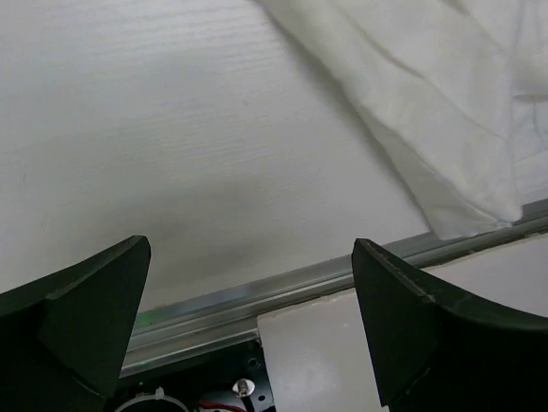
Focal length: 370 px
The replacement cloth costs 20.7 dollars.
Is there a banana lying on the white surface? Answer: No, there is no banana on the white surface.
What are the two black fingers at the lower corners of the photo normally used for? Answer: Gripping and picking up objects.
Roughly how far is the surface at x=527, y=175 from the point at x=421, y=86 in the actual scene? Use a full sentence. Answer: A straight line from the surface at x=527, y=175 to the point at x=421, y=86 would be 15.7 centimeters long.
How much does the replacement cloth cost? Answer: 20.7 dollars
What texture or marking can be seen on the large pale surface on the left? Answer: It has faint streaks like wood grain.
